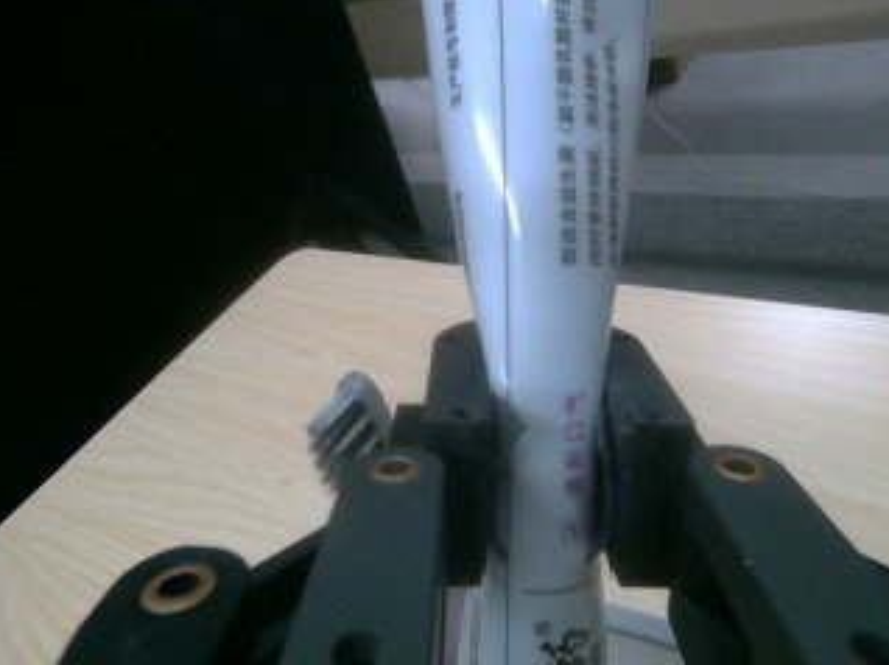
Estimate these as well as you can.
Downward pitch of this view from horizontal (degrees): 40
